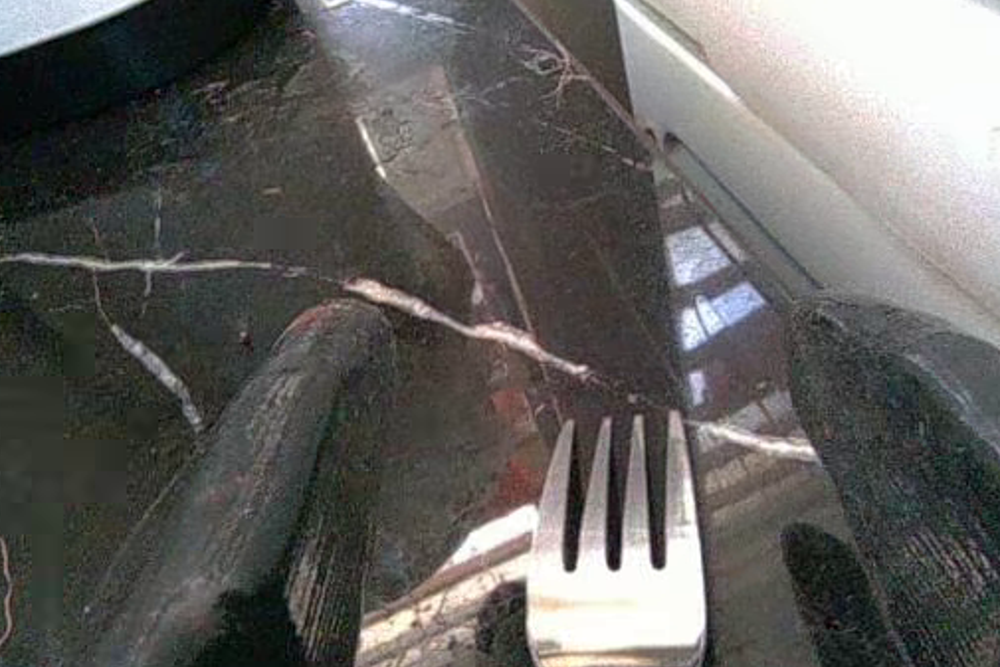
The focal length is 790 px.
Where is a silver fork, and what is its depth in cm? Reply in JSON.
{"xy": [614, 636], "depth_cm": 10.7}
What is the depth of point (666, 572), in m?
0.111
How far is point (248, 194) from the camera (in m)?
0.226
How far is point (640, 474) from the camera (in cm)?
12.6
